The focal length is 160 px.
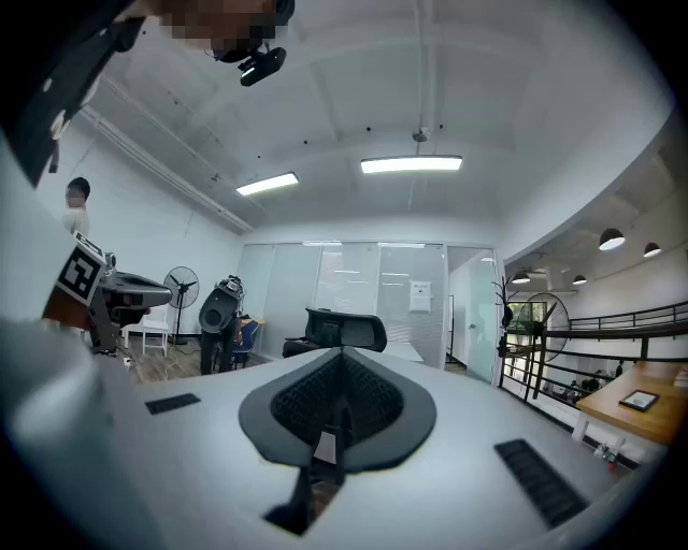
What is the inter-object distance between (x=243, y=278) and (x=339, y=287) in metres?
2.063

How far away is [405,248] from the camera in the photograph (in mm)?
2478

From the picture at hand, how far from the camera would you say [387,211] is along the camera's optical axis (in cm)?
269.2

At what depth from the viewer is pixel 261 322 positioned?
250.2 cm

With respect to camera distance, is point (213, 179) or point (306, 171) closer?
point (213, 179)

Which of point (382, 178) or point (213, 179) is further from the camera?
point (382, 178)

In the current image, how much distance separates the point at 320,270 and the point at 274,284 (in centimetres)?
92.5

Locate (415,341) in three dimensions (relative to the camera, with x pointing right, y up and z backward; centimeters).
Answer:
(98.3, -94.9, -213.7)

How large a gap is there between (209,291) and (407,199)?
4.106 m

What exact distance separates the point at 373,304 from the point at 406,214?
5.302 feet

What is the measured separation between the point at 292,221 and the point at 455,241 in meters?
2.955

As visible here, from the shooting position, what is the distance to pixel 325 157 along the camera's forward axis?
2.264m

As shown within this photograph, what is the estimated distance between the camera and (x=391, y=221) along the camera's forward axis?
8.621ft

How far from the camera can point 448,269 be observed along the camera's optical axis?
7.396 ft

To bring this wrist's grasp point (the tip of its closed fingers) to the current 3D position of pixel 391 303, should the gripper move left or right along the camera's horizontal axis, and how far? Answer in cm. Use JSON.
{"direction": "right", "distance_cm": 67.5}

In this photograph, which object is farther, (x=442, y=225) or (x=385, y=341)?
(x=442, y=225)

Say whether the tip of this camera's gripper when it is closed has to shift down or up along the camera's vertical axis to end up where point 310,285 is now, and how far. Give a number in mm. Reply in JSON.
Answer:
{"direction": "down", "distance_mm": 124}

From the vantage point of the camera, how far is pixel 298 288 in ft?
8.873

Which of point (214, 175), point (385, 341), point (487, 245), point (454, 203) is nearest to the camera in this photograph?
point (385, 341)

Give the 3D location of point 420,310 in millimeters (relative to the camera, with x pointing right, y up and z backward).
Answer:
(1076, -527, -2217)

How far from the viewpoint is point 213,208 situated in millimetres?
2447

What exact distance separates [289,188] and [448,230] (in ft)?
9.893

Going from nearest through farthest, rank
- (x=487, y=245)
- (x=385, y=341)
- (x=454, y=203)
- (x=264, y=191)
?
(x=385, y=341)
(x=487, y=245)
(x=454, y=203)
(x=264, y=191)

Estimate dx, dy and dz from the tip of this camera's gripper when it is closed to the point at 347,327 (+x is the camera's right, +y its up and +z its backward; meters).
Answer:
(0.011, -0.124, -0.428)

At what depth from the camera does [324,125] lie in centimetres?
179.2

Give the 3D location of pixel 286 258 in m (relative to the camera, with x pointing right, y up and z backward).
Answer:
(-1.108, 0.301, -2.912)

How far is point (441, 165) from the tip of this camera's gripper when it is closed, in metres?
2.086
